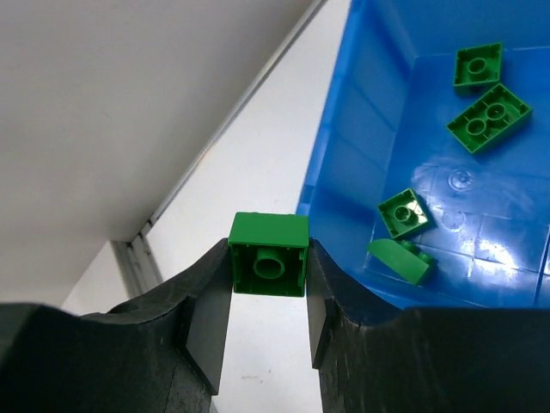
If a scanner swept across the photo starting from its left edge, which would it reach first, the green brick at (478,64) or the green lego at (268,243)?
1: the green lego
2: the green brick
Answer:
1
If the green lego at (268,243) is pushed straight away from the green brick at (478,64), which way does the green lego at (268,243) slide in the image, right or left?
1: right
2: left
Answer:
2
